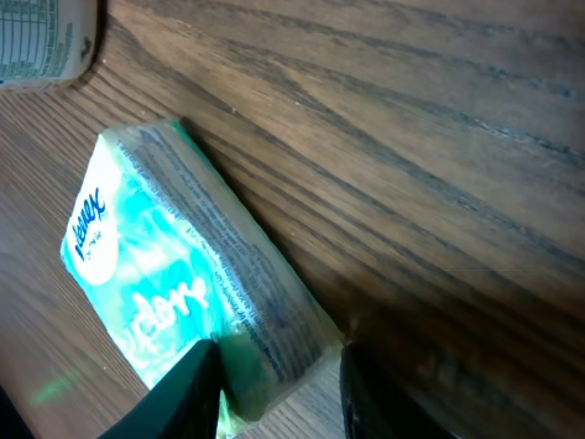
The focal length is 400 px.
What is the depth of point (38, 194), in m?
0.190
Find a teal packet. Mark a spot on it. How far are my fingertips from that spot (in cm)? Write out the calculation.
Where the fingertips would meet: pixel (283, 362), depth ≈ 9.5 cm
Teal packet: pixel (173, 261), depth ≈ 9.0 cm
Forward = object depth − fingertip depth = 9.0 − 9.5 = -0.5 cm
Right of the fingertips ≈ -2.5 cm
Down from the fingertips ≈ -2.4 cm
Total distance = √(forward² + right² + down²) = √((-0.5)² + (-2.5)² + (-2.4)²) = 3.5 cm
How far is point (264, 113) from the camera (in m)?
0.094
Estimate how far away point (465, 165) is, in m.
0.070
